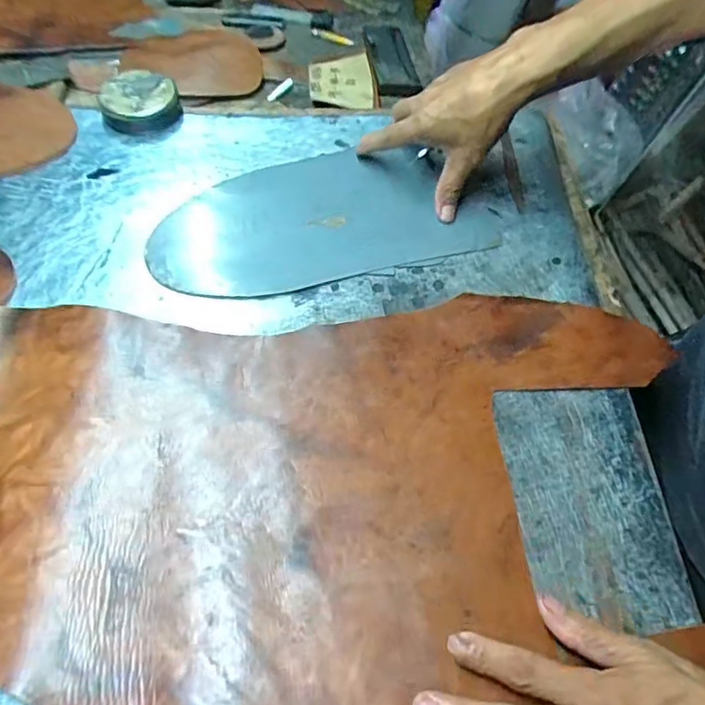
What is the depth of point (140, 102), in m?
0.55
